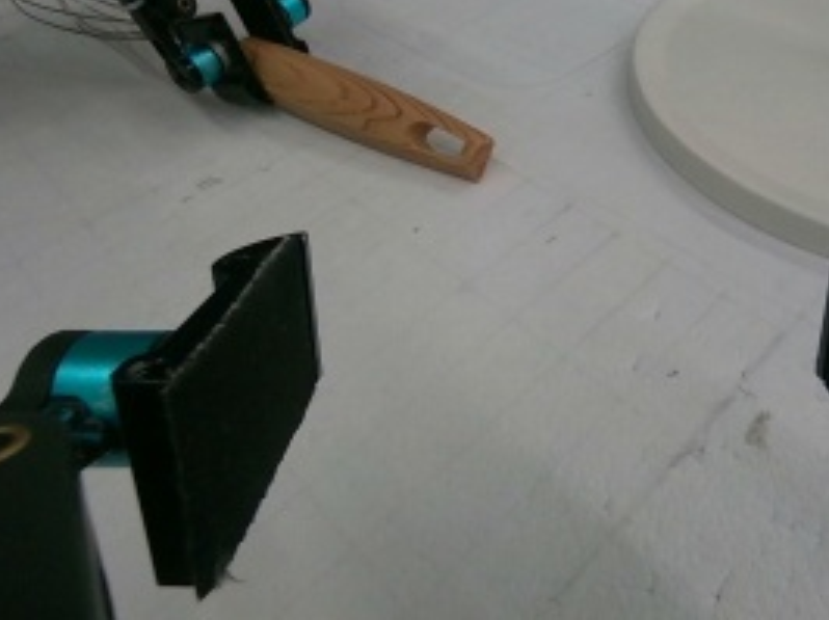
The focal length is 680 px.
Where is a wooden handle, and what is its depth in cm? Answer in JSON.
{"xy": [331, 98], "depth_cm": 25.2}
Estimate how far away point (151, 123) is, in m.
0.28
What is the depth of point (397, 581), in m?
0.14
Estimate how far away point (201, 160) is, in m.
0.26
